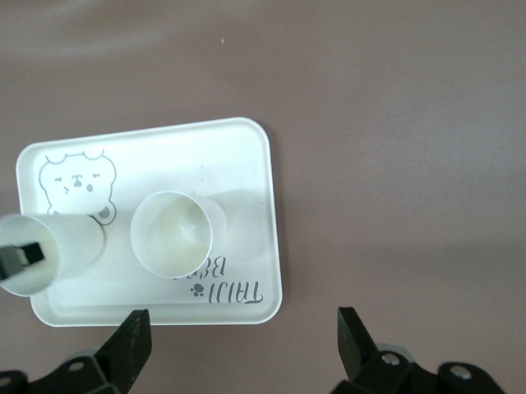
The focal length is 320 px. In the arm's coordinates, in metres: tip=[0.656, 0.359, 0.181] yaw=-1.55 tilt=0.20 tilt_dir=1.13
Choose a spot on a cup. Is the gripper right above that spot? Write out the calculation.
Cup: pixel (177, 226)
Going straight down, the gripper lands at: (284, 248)
Offset right in the image ≈ -0.120 m
Offset up in the image ≈ 0.024 m
Image right, in the arm's axes = (cos(yaw), sin(yaw)) = (cos(-1.55), sin(-1.55)) = (0.021, -1.000)
Image up, in the arm's axes = (-sin(yaw), cos(yaw)) = (1.000, 0.021)
Move = offset right × image right + offset up × image up = -0.120 × (0.021, -1.000) + 0.024 × (1.000, 0.021) = (0.021, 0.121) m
Goal = tip + move = (0.656, 0.359) + (0.021, 0.121) = (0.677, 0.480) m
Distance to move = √(0.021² + 0.121²) = 0.123 m
Lined up (within 0.02 m)? 0.123 ≥ 0.02, so no
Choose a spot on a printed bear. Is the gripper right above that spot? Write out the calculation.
Printed bear: pixel (77, 180)
Going straight down, the gripper lands at: (284, 248)
Offset right in the image ≈ -0.245 m
Offset up in the image ≈ 0.078 m
Image right, in the arm's axes = (cos(yaw), sin(yaw)) = (cos(-1.55), sin(-1.55)) = (0.021, -1.000)
Image up, in the arm's axes = (-sin(yaw), cos(yaw)) = (1.000, 0.021)
Move = offset right × image right + offset up × image up = -0.245 × (0.021, -1.000) + 0.078 × (1.000, 0.021) = (0.073, 0.247) m
Goal = tip + move = (0.656, 0.359) + (0.073, 0.247) = (0.729, 0.606) m
Distance to move = √(0.073² + 0.247²) = 0.258 m
Lined up (within 0.02 m)? 0.258 ≥ 0.02, so no
